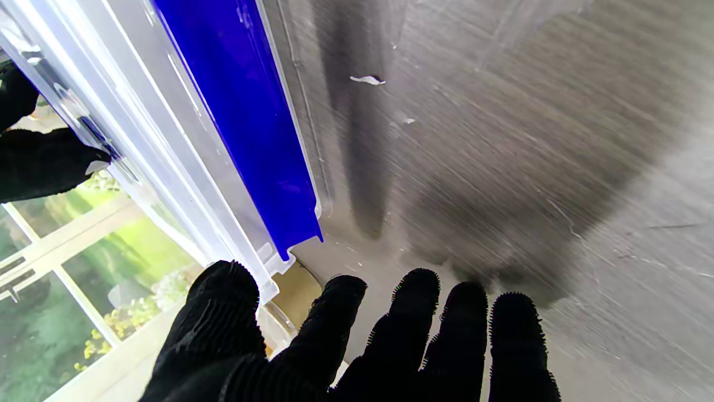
Operator: How far away does the blue clip located at (245, 123) sit from the point where this was shot?
Robot: 12.1 cm
Operator: Do you think pixel (320, 160) or pixel (446, 182) is closer to the camera?
Robot: Pixel (446, 182)
Operator: Check whether the distance from the camera to pixel (188, 315) is below 4 cm.
Robot: Nope
Operator: Verify: pixel (678, 100) has smaller depth from the camera than pixel (616, 316).
Robot: Yep
Operator: So how far away from us is pixel (204, 44) in this picture?
Robot: 10.1 cm
